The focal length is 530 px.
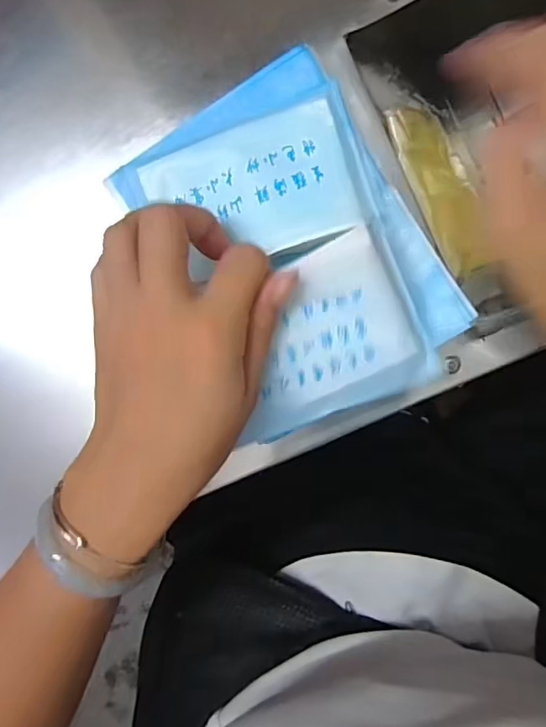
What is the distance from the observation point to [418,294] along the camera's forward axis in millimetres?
262

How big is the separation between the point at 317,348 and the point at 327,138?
0.101 metres

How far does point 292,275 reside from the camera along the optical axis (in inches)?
9.12

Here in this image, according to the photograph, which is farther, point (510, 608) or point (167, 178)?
point (510, 608)

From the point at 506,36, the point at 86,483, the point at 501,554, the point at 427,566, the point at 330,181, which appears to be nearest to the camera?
the point at 506,36

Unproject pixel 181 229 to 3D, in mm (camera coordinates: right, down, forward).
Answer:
(-38, -55, 220)

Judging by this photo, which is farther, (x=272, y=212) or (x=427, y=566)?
(x=427, y=566)

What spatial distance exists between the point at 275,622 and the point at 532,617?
169 millimetres

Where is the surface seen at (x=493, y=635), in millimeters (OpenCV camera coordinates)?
(143, 177, 346)

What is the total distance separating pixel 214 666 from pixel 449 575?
0.529 feet

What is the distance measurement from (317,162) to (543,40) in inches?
4.02

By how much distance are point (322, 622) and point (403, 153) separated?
0.300 meters

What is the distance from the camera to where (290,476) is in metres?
0.474

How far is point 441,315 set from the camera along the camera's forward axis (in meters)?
0.260

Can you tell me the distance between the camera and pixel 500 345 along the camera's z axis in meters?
0.283

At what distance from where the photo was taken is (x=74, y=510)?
0.228 meters

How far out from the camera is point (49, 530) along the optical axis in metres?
0.237

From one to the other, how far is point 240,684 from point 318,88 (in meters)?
0.336

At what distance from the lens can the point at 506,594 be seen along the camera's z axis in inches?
13.92

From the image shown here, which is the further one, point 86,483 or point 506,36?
point 86,483

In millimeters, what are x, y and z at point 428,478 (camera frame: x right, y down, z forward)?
(144, 107, 494)

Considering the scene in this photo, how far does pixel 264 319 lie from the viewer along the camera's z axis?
0.756 ft

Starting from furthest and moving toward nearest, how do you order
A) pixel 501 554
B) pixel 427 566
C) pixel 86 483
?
1. pixel 501 554
2. pixel 427 566
3. pixel 86 483
